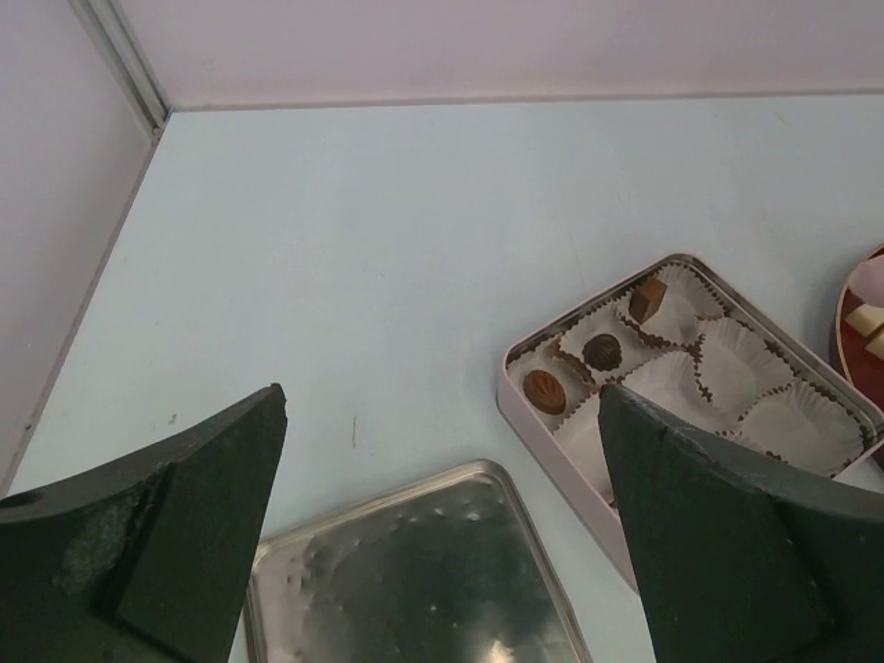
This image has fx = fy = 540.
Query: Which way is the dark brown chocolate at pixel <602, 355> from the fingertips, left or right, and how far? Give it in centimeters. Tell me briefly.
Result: My estimate is 11.8 centimeters right.
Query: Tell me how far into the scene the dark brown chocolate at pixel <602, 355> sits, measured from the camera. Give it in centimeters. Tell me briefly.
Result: Somewhere near 40.1 centimeters.
